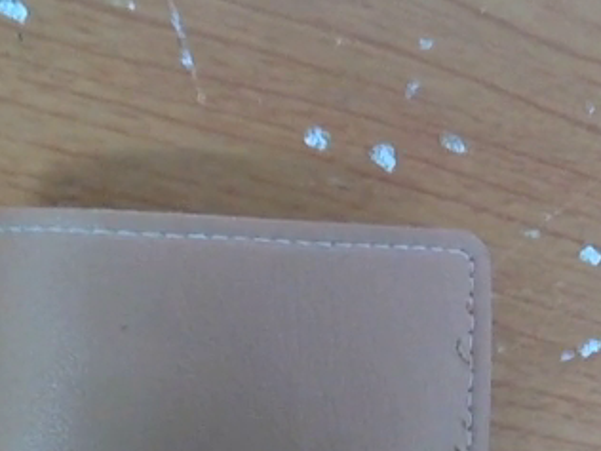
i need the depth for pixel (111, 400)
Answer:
9.9 centimetres.
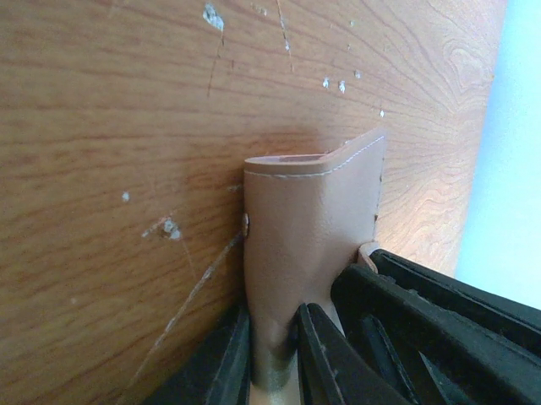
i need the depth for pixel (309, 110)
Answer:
10.7 centimetres.
